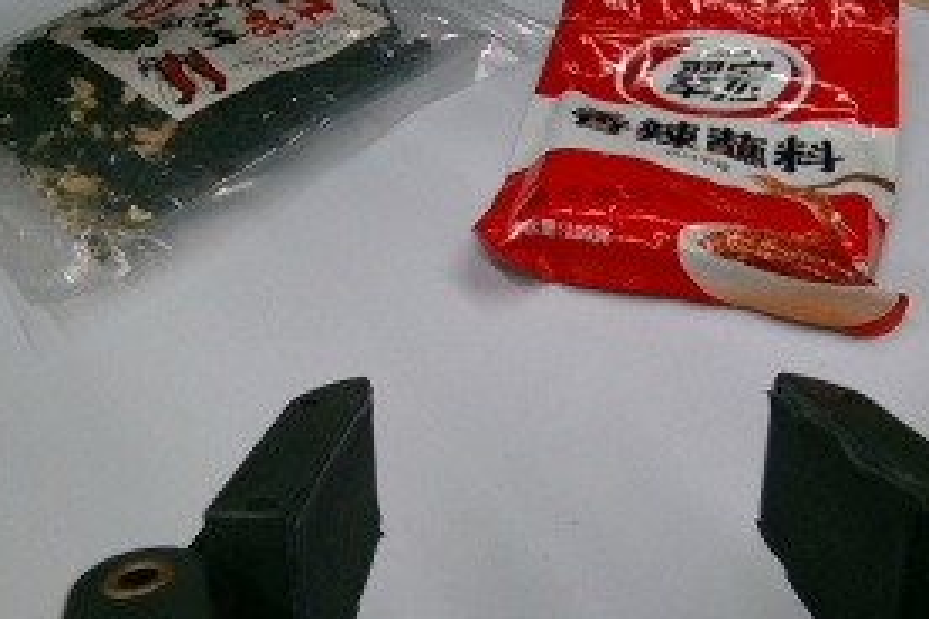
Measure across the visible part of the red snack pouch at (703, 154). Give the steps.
True span ≈ 15.2 cm
Edge pixels: (516, 154), (893, 154)
Apparent span = 893 - 516 = 377 px
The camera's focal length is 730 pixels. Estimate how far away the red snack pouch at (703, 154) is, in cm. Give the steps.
Distance = focal length × true span / apparent span = 730 × 15.2 / 377 = 29.4 cm
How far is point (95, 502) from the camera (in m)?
0.21
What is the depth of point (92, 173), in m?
0.28
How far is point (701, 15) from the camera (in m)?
0.35
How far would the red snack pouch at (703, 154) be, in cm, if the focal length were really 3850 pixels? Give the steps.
Distance = focal length × true span / apparent span = 3850 × 15.2 / 377 = 155.2 cm
